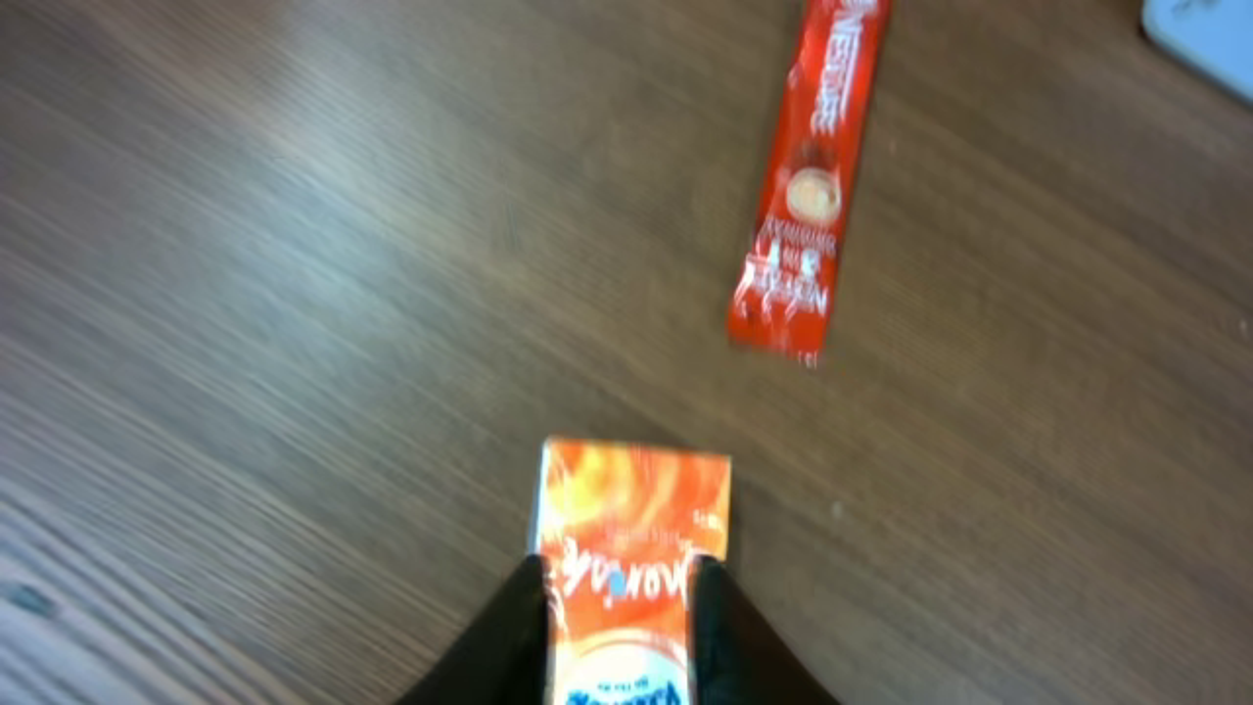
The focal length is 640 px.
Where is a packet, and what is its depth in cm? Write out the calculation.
Location: (780, 304)
Edge pixels: (770, 163), (852, 183)
Apparent span = √((852 − 770)² + (183 − 163)²) = 84 px
Actual span ≈ 2.8 cm
Distance = focal length × actual span ÷ apparent span = 640 × 2.8 ÷ 84 = 21.3 cm
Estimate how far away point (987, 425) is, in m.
0.212
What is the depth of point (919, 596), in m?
0.198
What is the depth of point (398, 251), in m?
0.204
